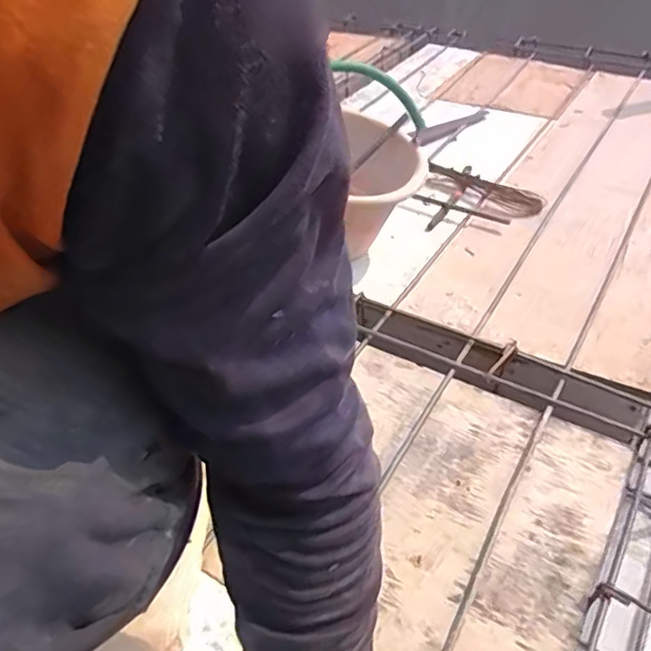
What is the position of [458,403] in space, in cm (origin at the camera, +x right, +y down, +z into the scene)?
(16.2, 9.6, 70.7)

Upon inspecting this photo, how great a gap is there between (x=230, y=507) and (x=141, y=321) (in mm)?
144

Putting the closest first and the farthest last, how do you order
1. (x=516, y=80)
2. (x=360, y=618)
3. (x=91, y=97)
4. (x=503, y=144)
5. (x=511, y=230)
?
1. (x=91, y=97)
2. (x=360, y=618)
3. (x=511, y=230)
4. (x=503, y=144)
5. (x=516, y=80)

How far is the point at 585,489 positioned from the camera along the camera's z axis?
1.999ft

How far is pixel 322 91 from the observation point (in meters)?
0.158

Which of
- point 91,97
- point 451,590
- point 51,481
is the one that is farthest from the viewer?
point 451,590

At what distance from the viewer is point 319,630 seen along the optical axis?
300 millimetres

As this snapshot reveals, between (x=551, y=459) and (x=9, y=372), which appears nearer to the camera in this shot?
(x=9, y=372)

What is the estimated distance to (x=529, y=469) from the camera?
632 millimetres

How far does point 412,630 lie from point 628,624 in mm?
247

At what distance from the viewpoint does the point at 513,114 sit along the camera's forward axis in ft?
4.498

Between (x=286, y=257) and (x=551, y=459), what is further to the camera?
(x=551, y=459)

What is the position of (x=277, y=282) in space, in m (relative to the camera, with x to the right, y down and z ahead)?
(-0.017, -0.015, 0.202)

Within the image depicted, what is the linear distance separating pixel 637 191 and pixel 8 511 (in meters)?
1.140

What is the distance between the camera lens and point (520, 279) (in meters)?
0.879

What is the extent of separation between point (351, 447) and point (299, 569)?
69 mm

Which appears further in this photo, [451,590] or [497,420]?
[497,420]

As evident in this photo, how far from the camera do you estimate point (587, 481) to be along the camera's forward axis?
61.7 cm

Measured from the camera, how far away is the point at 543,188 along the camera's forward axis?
1.089 meters

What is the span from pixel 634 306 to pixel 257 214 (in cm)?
79.7

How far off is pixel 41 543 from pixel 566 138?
4.418ft

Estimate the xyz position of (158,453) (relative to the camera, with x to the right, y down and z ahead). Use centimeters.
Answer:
(-6.8, 5.2, 23.6)

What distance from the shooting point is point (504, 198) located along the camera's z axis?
1.060 m
